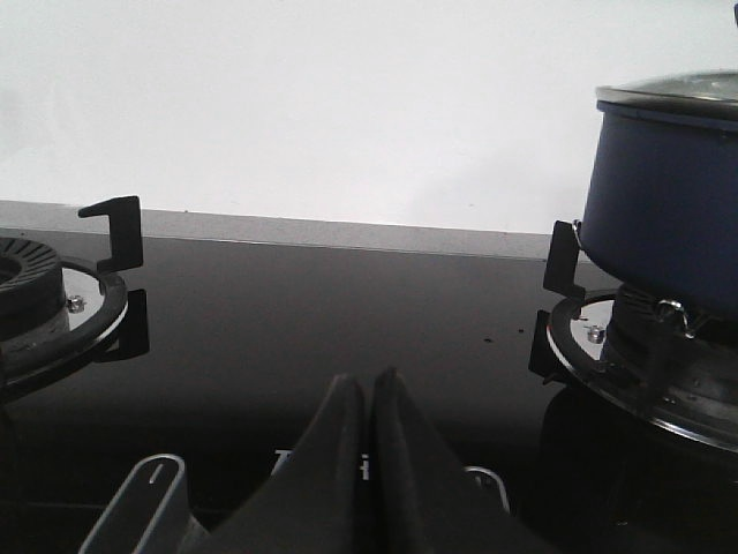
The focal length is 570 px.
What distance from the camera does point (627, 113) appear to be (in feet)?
0.872

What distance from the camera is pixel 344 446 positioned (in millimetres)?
84

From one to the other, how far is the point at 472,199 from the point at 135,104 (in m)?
0.335

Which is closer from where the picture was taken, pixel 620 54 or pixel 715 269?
pixel 715 269

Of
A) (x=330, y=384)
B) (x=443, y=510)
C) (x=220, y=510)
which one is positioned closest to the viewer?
(x=443, y=510)

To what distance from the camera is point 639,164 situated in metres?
0.265

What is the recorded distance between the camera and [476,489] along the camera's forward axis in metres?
0.074

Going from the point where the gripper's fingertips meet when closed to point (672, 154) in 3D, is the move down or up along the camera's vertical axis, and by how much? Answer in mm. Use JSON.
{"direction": "up", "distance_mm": 76}

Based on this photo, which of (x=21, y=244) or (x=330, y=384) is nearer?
(x=330, y=384)

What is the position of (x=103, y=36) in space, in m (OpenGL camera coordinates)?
(-0.238, 0.194, -0.513)

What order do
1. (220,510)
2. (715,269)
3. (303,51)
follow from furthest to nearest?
(303,51) → (715,269) → (220,510)

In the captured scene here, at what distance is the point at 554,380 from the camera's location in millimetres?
315

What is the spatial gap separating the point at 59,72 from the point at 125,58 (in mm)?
63

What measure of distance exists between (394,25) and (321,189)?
16.7cm

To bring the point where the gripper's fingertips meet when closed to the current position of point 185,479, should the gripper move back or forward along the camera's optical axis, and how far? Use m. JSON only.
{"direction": "forward", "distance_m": 0.059}

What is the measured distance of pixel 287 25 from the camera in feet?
1.680

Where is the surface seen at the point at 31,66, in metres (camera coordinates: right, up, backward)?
(-0.307, 0.170, -0.521)

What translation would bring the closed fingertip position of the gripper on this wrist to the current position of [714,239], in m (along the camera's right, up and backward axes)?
(0.147, 0.039, -0.127)

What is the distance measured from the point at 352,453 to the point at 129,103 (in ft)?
1.736

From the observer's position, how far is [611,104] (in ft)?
0.910

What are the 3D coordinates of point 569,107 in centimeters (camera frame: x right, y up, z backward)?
(19.0, 13.9, -54.7)

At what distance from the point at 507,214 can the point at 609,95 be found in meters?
0.306

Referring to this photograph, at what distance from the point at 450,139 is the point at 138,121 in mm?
297

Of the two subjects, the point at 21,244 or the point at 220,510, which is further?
the point at 21,244

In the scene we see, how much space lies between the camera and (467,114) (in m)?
0.547

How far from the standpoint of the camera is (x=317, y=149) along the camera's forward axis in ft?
1.812

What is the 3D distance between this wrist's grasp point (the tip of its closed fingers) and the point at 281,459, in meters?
0.142
